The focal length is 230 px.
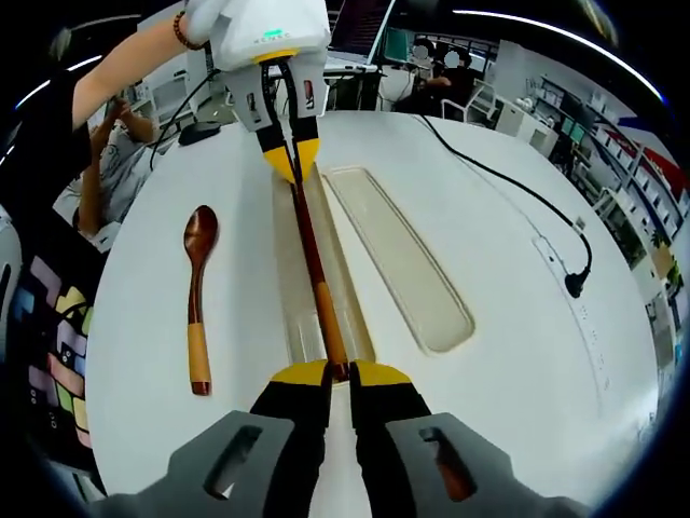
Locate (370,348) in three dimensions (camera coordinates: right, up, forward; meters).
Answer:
(0.019, -0.062, 0.149)

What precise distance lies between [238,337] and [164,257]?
0.13 metres

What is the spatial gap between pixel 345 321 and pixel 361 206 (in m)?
0.13

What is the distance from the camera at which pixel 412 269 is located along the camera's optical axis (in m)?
0.19

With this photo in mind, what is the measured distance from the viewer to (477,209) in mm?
258

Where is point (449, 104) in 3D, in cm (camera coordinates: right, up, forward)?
(90.8, 132.0, 145.7)

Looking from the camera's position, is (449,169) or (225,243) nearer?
(225,243)

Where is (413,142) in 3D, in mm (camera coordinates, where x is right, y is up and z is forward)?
(128, 210, 361)

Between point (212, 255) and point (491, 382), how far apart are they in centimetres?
26.7

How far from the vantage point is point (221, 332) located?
5.81 inches

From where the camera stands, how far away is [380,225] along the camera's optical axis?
22.4 cm

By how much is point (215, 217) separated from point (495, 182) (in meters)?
0.42

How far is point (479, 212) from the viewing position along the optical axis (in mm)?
256

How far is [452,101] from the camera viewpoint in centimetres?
143.3

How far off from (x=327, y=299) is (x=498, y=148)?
0.60 m

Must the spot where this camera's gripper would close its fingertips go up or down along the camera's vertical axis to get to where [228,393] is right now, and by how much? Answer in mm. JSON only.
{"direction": "down", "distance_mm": 37}

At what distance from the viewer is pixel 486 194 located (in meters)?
0.28

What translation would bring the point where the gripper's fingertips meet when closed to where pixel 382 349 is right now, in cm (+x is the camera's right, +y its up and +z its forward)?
(1.7, -0.9, 2.3)

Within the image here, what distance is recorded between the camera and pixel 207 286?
17.0 cm

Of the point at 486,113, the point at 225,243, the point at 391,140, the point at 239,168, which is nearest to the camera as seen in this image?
the point at 225,243

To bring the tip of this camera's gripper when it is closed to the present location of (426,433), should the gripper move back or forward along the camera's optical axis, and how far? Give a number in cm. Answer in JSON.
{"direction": "back", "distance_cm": 7.9}

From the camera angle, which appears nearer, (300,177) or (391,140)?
(300,177)

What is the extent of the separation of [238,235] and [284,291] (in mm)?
81

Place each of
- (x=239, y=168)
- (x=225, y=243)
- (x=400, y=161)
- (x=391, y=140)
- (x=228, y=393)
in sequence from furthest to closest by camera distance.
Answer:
(x=391, y=140) > (x=400, y=161) > (x=239, y=168) > (x=225, y=243) > (x=228, y=393)

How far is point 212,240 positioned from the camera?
0.19 metres

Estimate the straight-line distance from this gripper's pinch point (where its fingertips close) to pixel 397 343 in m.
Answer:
0.04

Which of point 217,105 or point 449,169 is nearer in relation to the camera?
point 449,169
